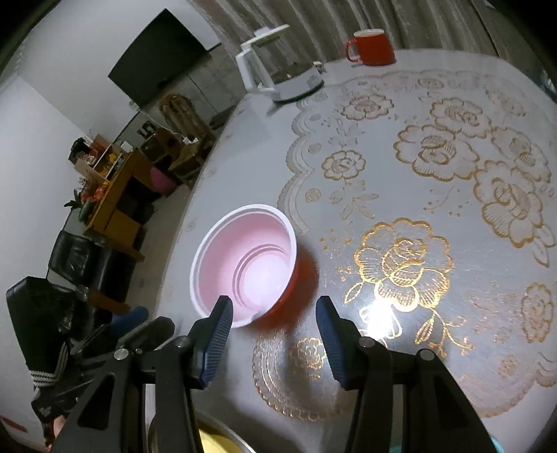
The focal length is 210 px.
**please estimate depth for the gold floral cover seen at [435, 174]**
around 17.6 cm

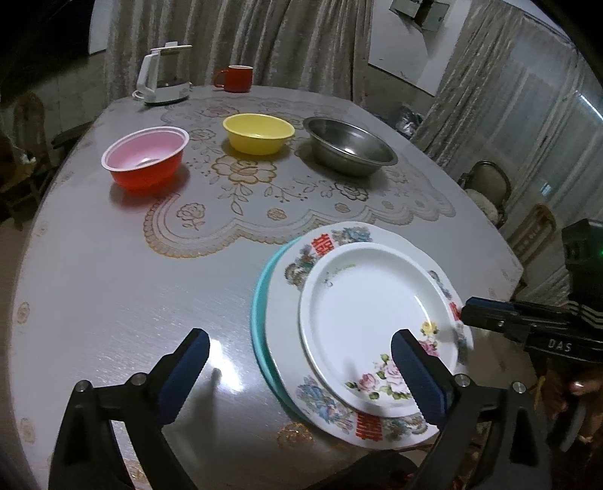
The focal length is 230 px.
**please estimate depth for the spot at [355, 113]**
around 69.4 cm

